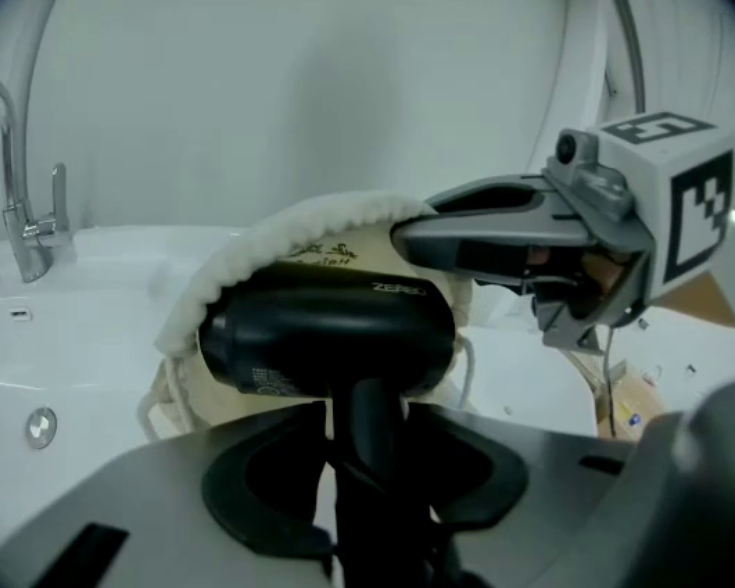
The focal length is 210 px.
**Question:** Work out how far the black hair dryer located at (325, 334) is from the spot at pixel (422, 125).
**Answer:** 59.1 centimetres

**Question:** the camera and the spot at pixel (422, 125) more than 110 centimetres apart?
**Answer:** Nope

**Question:** camera to the spot at pixel (293, 307) distance pls
**Answer:** 9.7 centimetres

**Question:** Find out if the black hair dryer located at (325, 334) is farther than 21 centimetres from the camera
**Answer:** Nope

**Question:** Guess how far the spot at pixel (366, 329) is from the lens.
**Answer:** 9.8 centimetres

